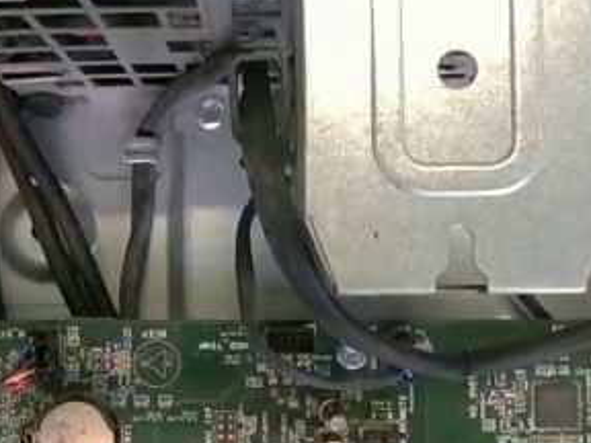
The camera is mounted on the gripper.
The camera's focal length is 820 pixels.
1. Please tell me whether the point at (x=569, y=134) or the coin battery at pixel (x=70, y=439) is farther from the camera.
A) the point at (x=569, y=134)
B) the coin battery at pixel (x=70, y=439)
B
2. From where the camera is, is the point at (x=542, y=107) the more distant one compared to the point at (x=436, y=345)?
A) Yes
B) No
B
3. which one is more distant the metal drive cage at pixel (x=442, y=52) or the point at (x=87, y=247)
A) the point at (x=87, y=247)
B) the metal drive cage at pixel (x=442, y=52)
A
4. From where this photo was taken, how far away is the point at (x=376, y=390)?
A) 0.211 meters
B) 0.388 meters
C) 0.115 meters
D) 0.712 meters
A
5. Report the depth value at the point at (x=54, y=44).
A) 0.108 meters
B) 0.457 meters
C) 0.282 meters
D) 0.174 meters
D
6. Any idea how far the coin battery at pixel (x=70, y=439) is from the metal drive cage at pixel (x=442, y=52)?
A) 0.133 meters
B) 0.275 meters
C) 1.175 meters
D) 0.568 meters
A
